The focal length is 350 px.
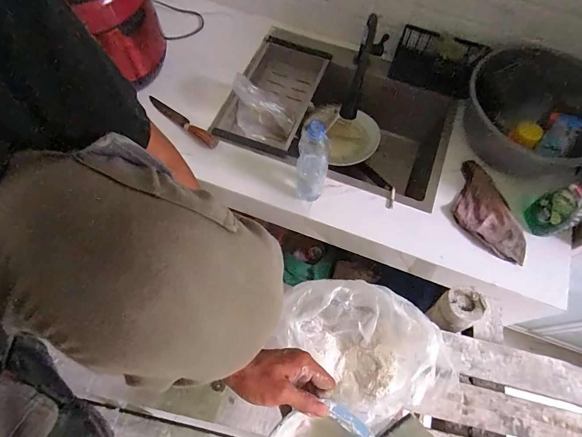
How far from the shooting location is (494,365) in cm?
55.9

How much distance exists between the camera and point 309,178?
75.2cm

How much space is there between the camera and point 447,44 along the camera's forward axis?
924mm

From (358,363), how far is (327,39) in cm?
97.6

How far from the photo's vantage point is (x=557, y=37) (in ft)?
3.271

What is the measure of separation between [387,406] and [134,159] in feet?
1.505

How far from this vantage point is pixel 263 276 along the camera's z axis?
0.195 m

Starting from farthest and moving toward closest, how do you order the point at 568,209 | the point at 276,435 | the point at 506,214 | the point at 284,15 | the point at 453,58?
the point at 284,15, the point at 453,58, the point at 506,214, the point at 568,209, the point at 276,435

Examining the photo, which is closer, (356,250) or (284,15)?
(356,250)

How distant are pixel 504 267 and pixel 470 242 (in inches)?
3.46

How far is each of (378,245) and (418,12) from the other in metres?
0.648

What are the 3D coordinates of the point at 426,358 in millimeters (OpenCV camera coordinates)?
(191, 196, 478)

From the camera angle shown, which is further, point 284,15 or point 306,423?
point 284,15

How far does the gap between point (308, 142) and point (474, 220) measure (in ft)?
1.455

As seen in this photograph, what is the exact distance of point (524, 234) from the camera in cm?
78.9

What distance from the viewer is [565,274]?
75.1 cm

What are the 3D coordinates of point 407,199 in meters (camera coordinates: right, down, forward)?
(0.286, -0.045, 0.842)

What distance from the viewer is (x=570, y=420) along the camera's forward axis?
530 millimetres

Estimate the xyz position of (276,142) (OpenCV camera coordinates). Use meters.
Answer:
(-0.040, -0.207, 0.960)

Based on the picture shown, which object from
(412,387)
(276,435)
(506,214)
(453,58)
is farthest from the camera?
(453,58)

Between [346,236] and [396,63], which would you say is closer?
[346,236]

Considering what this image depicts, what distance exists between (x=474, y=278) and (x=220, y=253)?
75.4cm

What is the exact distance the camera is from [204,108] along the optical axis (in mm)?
1013
